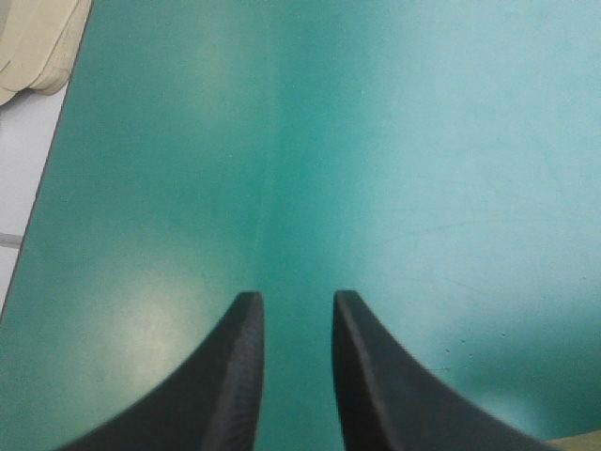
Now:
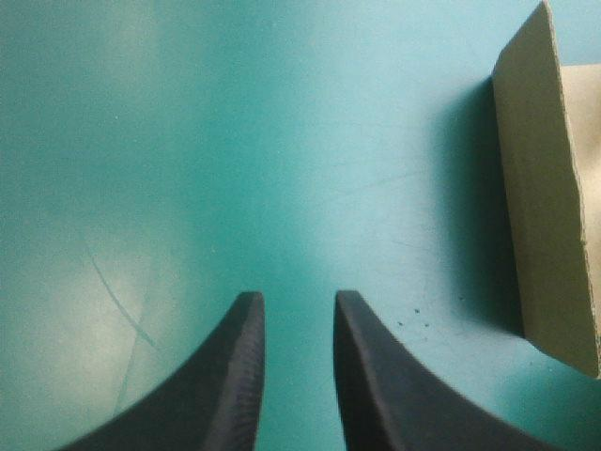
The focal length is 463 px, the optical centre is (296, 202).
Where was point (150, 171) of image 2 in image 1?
[248, 201]
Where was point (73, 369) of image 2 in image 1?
[174, 352]
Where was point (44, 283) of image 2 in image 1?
[159, 281]
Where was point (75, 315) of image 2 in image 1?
[180, 309]
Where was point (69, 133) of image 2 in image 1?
[190, 167]
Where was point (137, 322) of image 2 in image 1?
hidden
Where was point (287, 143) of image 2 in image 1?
[358, 189]
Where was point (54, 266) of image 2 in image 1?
[168, 268]
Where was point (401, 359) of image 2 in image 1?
on the gripper
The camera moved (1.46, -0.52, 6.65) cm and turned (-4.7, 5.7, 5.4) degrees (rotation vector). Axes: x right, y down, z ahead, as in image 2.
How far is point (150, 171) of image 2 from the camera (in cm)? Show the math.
Same point in image 1: (248, 201)
Lens distortion: small
With the camera's turn undone = (248, 201) rotated by (4.7, -5.7, -5.4) degrees = (199, 169)
Disparity in x = 199 - 150 = 49 px
Pixels from centre = 199 - 296 = -97 px
Depth = (focal length * move right - pixels from centre * move ahead) / disparity = (463 * 1.46 - (-97) * 6.65) / 49 = (675.98 - (-645.05)) / 49 = 1321.03 / 49 = 27.0 cm
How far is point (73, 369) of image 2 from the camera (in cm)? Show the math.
Same point in image 1: (174, 352)
Lens distortion: small
With the camera's turn undone = (174, 352) rotated by (4.7, -5.7, -5.4) degrees = (140, 328)
Disparity in x = 140 - 73 = 67 px
Pixels from centre = 140 - 296 = -156 px
Depth = (focal length * move right - pixels from centre * move ahead) / disparity = (463 * 1.46 - (-156) * 6.65) / 67 = (675.98 - (-1037.4)) / 67 = 1713.38 / 67 = 25.6 cm
